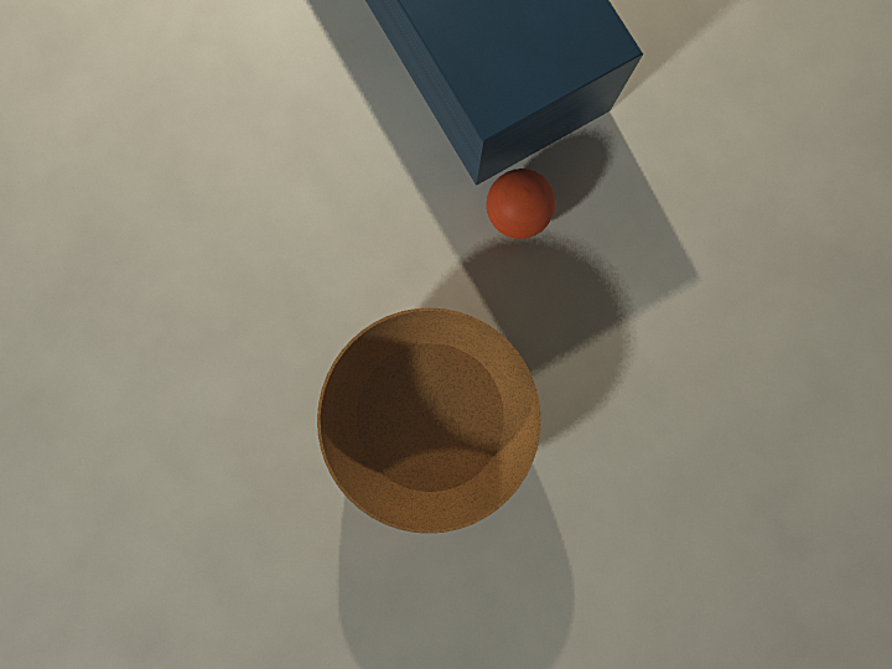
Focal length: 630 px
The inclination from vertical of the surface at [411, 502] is 27°.
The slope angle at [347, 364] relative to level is 74°.
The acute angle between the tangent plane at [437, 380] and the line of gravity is 90°.
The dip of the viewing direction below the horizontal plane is 84°.
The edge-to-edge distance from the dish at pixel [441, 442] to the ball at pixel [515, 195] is 5.8 centimeters.
